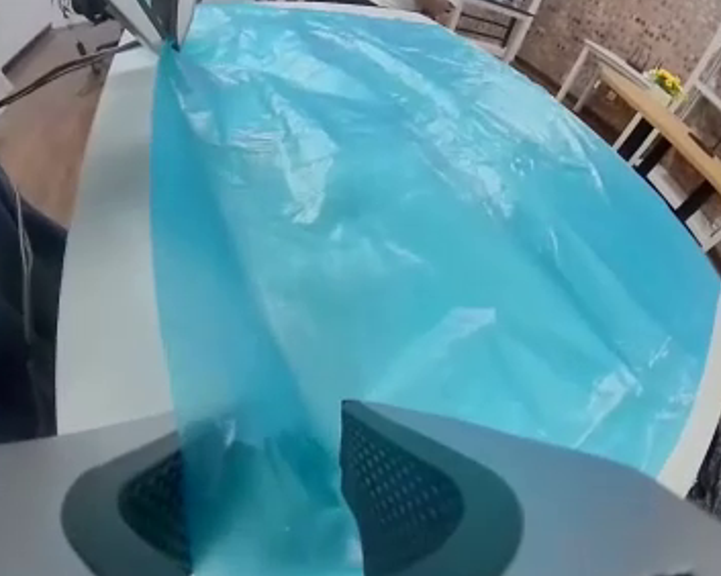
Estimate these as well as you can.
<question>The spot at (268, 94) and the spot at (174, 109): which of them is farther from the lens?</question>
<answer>spot at (268, 94)</answer>
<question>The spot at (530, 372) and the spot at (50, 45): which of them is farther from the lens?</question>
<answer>spot at (50, 45)</answer>
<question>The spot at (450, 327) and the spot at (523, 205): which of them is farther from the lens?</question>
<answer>spot at (523, 205)</answer>
